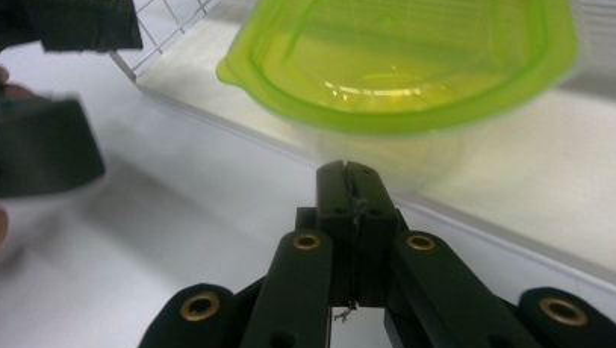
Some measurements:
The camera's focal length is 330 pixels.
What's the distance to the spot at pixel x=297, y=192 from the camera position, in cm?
Looks like 16.9 centimeters.
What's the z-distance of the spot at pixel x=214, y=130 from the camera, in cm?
It's roughly 20.6 centimeters from the lens.
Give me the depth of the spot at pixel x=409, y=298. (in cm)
6.5 centimeters or so.
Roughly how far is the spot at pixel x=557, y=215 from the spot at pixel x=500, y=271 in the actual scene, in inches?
Looks like 1.2 inches.
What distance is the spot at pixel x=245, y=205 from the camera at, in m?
Roughly 0.171 meters.
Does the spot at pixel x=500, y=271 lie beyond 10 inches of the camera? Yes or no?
no
